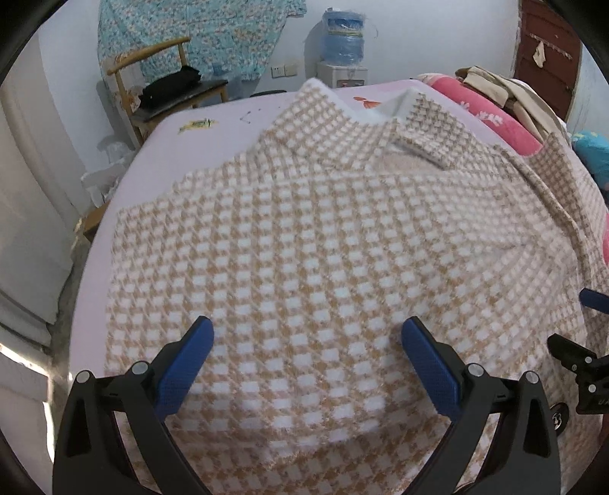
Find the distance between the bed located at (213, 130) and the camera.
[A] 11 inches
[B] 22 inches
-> A
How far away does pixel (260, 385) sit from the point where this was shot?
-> 4 inches
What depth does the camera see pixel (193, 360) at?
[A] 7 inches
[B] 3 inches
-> B
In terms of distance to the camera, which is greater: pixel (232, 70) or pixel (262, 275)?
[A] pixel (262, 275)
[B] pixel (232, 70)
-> B
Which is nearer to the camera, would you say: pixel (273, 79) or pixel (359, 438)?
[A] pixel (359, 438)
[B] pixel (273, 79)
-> A
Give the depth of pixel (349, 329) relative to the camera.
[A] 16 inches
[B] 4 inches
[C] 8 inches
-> B
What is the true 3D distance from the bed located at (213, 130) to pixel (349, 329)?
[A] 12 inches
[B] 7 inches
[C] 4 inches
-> A
